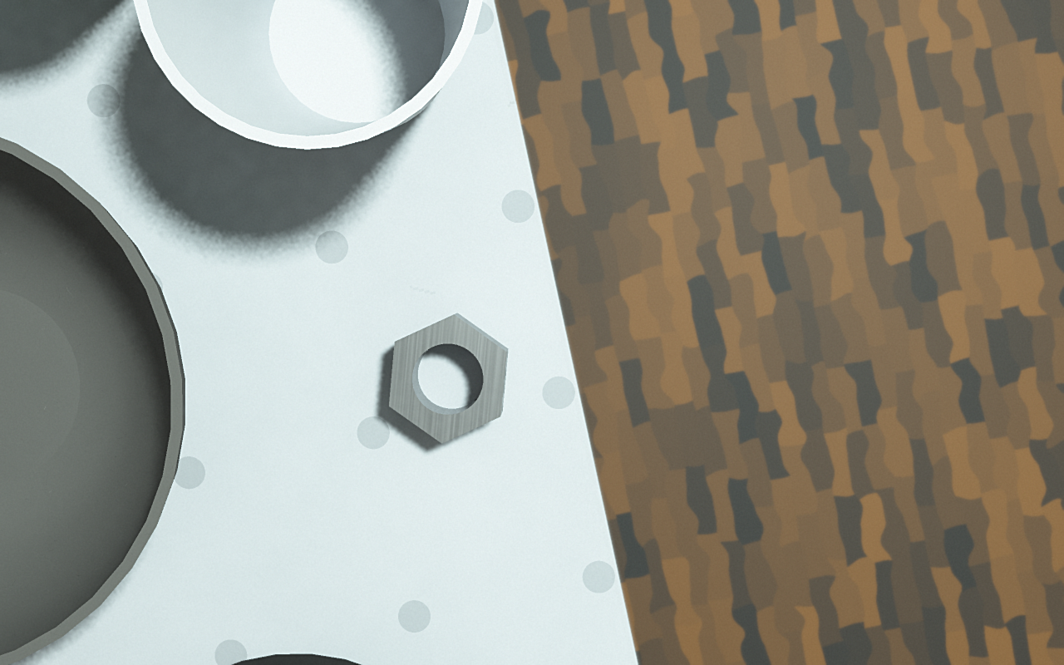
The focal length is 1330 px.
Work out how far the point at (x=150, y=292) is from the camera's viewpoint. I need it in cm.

33.9 centimetres

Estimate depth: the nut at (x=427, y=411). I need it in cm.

37.8 centimetres

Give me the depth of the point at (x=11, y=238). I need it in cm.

38.4 centimetres

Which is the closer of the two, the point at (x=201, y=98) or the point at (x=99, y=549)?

the point at (x=201, y=98)

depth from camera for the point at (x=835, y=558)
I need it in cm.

117.0 centimetres

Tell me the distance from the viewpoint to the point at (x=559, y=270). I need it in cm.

116.2 centimetres

